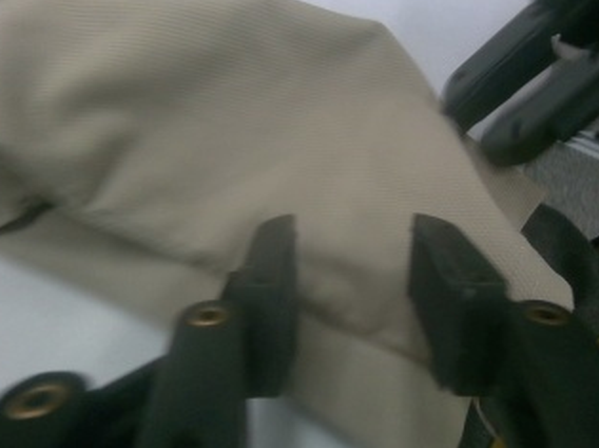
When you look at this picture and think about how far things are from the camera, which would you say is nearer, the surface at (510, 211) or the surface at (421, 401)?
The surface at (421, 401).

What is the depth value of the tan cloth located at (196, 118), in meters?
0.114 meters.

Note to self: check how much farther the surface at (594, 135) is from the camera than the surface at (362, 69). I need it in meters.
1.004 meters.

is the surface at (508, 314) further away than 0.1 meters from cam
No.

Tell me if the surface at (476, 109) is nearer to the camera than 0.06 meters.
No.

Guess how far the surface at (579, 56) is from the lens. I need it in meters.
0.111 meters.

